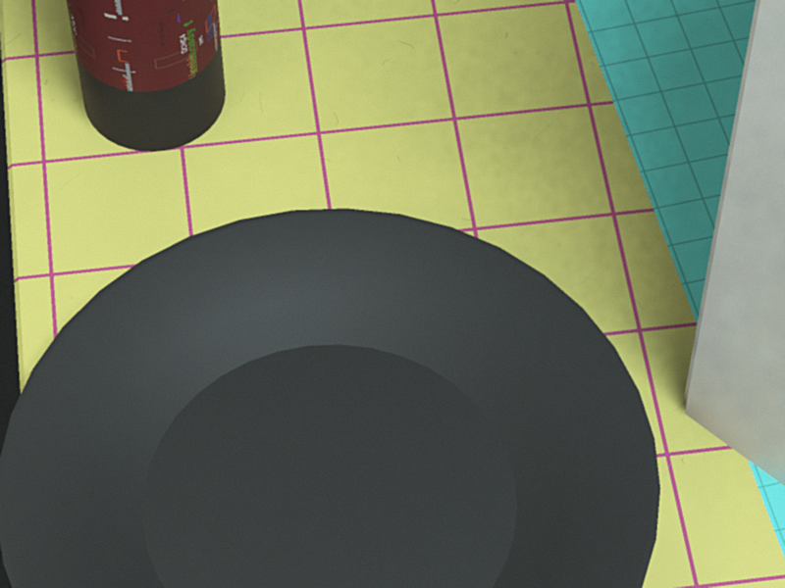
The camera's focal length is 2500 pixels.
What is the distance between the camera and the point at (x=599, y=375)? Answer in cm.
=> 95.4
Report the depth value at the point at (x=97, y=46). Answer in cm.
=> 99.1
Guess how far the point at (x=719, y=417) is from the lens. Answer in cm.
=> 95.1
In this image, is the point at (x=396, y=554) over 43cm away from the camera?
=> yes
